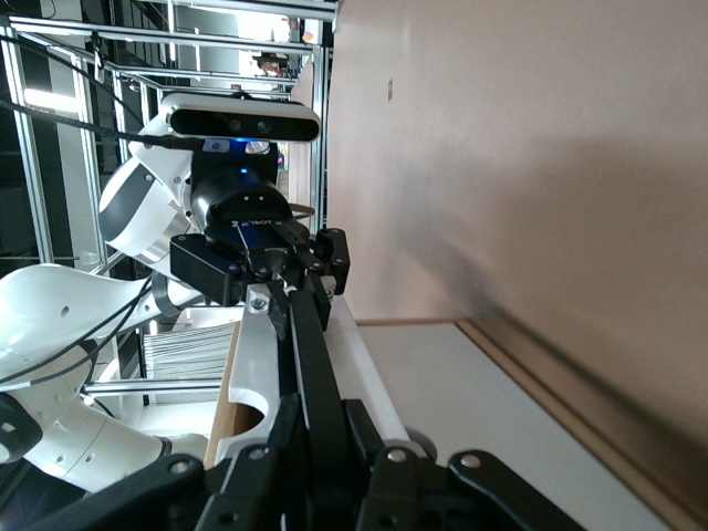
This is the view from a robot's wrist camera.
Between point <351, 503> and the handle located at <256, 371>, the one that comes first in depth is point <351, 503>.
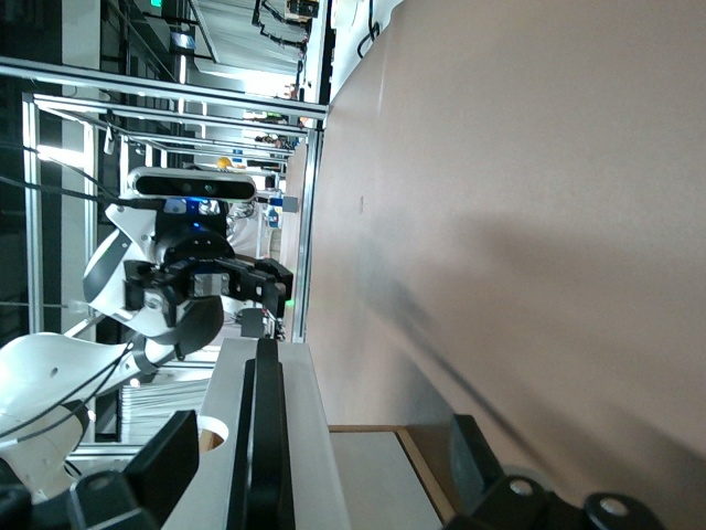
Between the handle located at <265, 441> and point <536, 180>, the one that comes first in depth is the handle located at <265, 441>.
